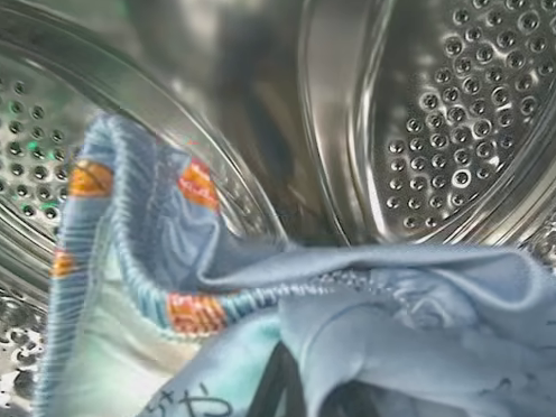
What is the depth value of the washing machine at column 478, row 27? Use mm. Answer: 370
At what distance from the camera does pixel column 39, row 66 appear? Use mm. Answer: 379
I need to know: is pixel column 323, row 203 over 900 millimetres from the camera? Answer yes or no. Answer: no
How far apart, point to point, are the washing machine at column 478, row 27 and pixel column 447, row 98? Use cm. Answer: 4.8
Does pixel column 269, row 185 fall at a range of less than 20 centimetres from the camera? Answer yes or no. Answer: no
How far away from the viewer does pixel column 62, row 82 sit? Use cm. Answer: 38.3
